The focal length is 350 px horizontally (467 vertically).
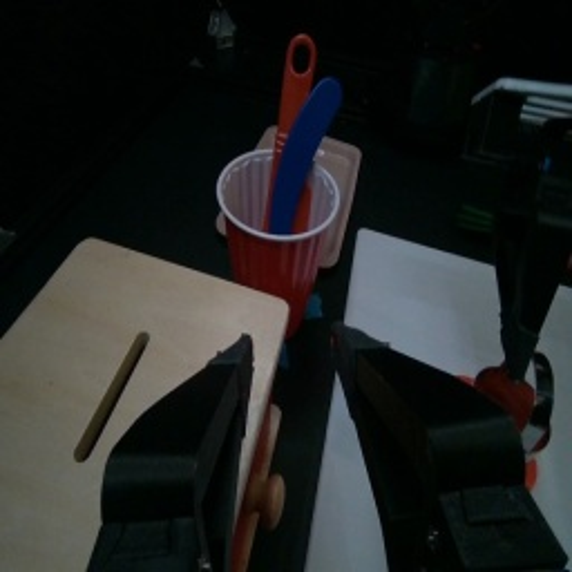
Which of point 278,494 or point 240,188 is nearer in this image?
point 278,494

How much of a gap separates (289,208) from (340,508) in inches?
7.13

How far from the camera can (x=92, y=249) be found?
227mm

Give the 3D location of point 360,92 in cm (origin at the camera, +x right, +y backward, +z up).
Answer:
(13.0, -62.4, 26.7)

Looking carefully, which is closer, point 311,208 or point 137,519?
point 137,519

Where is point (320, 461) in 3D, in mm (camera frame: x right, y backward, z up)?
(25, -269, -99)

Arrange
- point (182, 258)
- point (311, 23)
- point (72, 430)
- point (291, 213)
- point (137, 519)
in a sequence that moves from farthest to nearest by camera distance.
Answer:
point (311, 23)
point (182, 258)
point (291, 213)
point (72, 430)
point (137, 519)

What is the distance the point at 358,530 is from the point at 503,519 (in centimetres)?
19.8

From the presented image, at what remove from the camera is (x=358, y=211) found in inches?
17.61

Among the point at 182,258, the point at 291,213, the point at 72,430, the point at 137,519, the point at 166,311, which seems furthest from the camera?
the point at 182,258

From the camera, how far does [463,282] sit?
0.383 meters

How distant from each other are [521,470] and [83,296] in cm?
21.8

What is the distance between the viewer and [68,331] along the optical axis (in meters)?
0.191

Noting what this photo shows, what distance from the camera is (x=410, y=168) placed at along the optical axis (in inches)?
20.14

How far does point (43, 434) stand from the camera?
0.162 metres

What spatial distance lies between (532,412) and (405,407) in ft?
0.629

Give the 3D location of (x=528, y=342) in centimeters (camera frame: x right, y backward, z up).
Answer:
(15.5, -22.2, -2.5)

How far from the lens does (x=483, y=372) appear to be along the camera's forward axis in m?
0.262

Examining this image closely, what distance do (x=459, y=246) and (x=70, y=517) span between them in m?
0.420

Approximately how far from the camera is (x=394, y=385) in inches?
3.60

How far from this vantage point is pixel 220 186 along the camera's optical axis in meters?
0.267

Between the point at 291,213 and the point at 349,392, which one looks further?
the point at 291,213

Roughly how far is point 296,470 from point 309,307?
0.415ft
